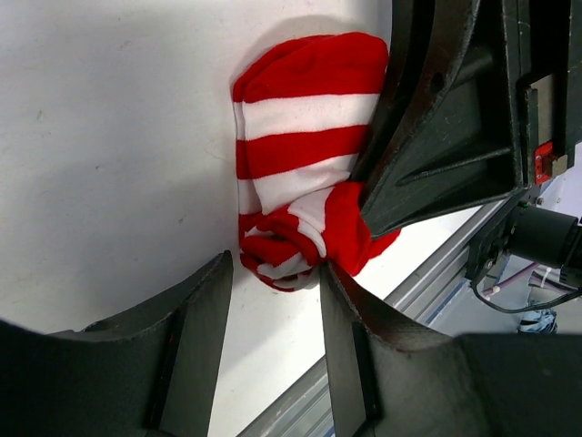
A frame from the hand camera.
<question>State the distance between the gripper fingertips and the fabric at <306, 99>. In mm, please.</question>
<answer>Approx. 68 mm.</answer>
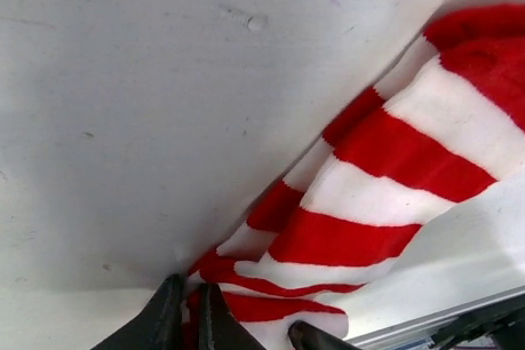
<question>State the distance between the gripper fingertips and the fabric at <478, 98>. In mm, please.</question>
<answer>Approx. 96 mm.</answer>
